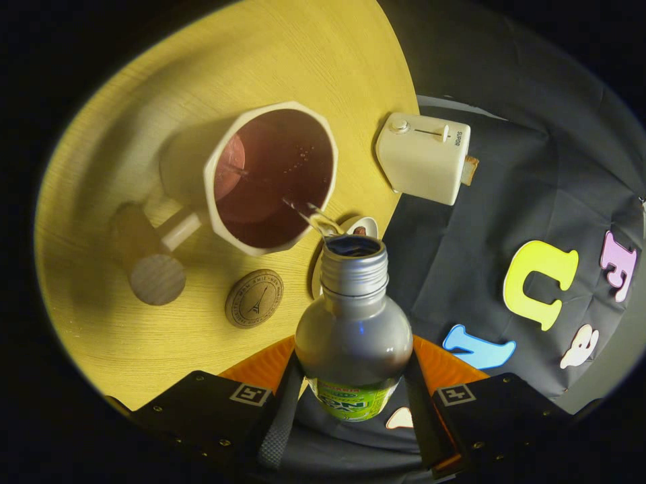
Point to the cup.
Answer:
[271,175]

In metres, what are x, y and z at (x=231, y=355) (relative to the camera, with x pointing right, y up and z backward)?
(-0.143, -0.186, -0.265)

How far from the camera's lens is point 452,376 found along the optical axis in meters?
0.071

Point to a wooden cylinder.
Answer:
(154, 272)

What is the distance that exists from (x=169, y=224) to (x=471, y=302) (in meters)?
0.721

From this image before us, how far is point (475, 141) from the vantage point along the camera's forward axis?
1.879 feet

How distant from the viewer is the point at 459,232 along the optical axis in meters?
0.578

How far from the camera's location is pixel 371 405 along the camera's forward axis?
0.100 metres

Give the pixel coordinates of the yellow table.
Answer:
(124, 147)

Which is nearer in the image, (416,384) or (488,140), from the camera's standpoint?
(416,384)

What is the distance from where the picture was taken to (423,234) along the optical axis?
0.626m

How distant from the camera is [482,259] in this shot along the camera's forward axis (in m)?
0.537

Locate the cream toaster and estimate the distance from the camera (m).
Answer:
[422,158], 0.325 m

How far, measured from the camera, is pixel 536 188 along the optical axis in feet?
1.509

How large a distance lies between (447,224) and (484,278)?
228 mm

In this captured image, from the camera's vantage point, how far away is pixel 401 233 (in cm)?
65.6

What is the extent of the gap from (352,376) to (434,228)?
633 mm

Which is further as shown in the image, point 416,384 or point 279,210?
point 279,210

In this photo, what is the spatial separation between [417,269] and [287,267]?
46.9cm

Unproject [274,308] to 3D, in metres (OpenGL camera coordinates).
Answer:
(-0.071, -0.105, -0.293)

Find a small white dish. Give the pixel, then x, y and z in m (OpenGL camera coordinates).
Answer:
(357,222), at (0.063, 0.041, -0.399)

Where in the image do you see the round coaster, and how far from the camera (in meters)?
[254, 297], 0.259 meters

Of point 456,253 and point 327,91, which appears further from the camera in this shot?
point 456,253
